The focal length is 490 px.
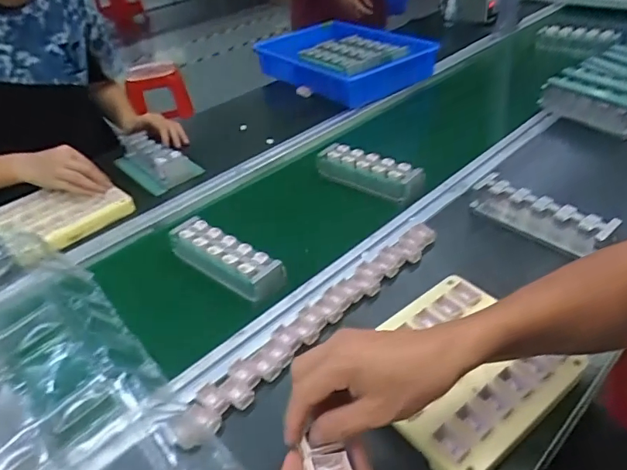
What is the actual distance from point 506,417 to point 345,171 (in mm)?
506

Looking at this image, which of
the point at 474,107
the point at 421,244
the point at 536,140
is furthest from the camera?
the point at 474,107

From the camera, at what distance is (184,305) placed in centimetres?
81.1

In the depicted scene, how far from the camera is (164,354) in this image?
0.791m

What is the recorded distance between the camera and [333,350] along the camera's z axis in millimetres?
375

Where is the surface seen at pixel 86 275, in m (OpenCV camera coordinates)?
(-0.168, 0.030, 0.362)

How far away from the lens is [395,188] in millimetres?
800

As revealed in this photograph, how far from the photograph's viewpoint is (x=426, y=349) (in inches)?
14.73

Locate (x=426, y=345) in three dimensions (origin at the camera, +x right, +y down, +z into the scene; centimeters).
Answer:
(8.7, 8.5, 37.7)

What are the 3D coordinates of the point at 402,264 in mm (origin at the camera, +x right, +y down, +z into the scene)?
(122, 41, 672)

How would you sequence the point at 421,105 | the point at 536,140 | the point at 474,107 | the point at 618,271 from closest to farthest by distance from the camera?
the point at 618,271, the point at 536,140, the point at 421,105, the point at 474,107

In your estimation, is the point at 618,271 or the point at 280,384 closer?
the point at 618,271

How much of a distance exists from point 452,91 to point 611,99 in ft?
1.471

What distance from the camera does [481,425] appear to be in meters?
0.464

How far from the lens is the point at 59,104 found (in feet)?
3.472

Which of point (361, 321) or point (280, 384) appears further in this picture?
point (361, 321)

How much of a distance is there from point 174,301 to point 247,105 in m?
0.586

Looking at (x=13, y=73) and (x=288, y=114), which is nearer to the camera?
(x=13, y=73)

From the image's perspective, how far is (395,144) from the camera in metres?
1.252

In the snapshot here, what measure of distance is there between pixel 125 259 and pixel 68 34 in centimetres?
58.7

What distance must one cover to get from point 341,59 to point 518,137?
43.7 centimetres

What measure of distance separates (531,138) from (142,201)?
0.732m

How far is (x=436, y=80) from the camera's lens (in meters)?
1.251
